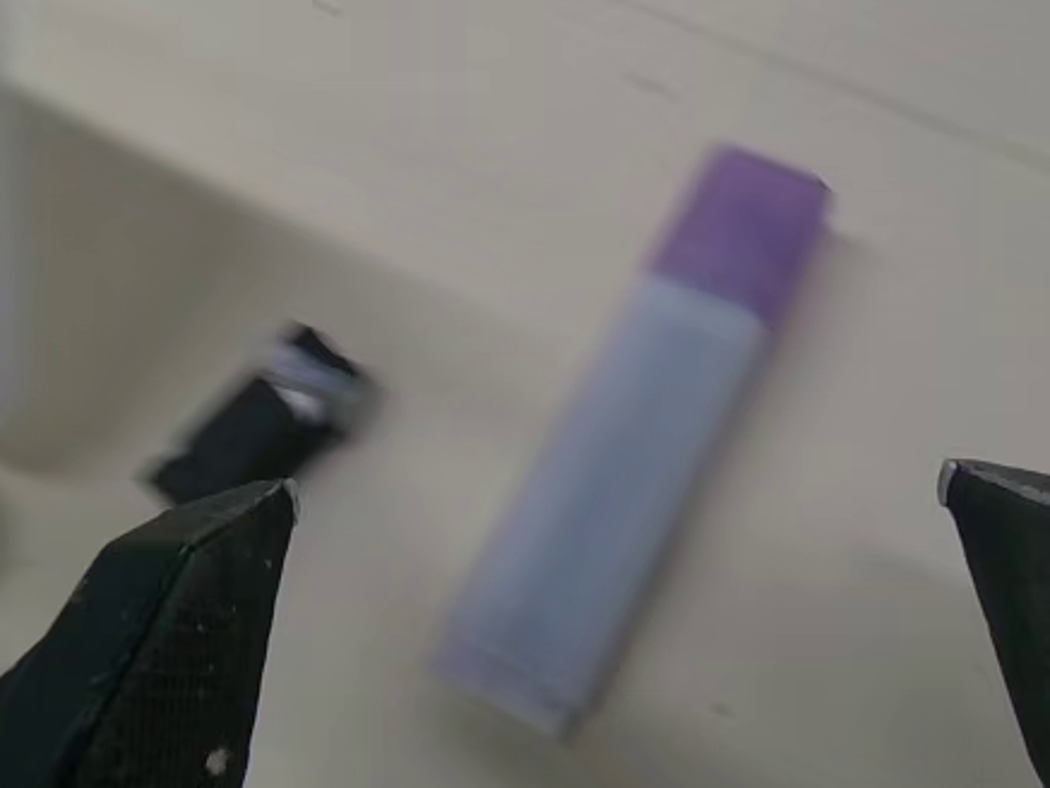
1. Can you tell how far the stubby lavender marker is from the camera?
15 centimeters
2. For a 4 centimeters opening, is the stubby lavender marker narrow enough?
yep
